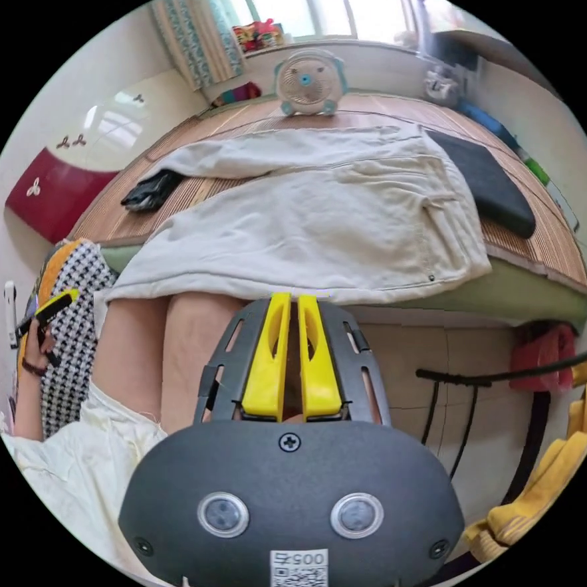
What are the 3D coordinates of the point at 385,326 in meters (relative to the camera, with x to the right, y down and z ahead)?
(0.418, 0.149, 0.779)

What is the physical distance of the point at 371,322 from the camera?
773 millimetres

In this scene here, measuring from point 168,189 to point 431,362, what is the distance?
1.288 meters

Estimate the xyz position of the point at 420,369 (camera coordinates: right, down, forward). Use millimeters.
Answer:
(564, 334, 667)

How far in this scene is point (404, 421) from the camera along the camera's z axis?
1.968ft

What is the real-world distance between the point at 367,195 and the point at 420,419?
0.891 meters

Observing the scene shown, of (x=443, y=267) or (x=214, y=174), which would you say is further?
(x=214, y=174)

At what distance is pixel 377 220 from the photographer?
29.6 centimetres

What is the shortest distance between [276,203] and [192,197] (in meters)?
0.305

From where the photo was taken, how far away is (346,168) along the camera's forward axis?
35.9 cm

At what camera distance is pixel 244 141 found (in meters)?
0.577

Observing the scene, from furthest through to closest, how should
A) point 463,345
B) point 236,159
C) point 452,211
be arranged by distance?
point 463,345, point 236,159, point 452,211

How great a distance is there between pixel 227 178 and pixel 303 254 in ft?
1.261

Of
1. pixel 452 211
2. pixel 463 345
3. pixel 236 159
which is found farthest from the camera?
pixel 463 345

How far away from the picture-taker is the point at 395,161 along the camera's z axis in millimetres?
296

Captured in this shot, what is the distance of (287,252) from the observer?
0.322 m

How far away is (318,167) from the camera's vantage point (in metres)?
0.394

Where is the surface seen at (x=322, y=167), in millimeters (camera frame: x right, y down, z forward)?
(69, -305, 390)

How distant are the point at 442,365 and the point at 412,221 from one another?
761 millimetres

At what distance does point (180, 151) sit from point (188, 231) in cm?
44.6

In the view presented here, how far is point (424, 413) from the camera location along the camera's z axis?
0.591m

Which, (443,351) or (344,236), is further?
(443,351)

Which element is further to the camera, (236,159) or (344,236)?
(236,159)
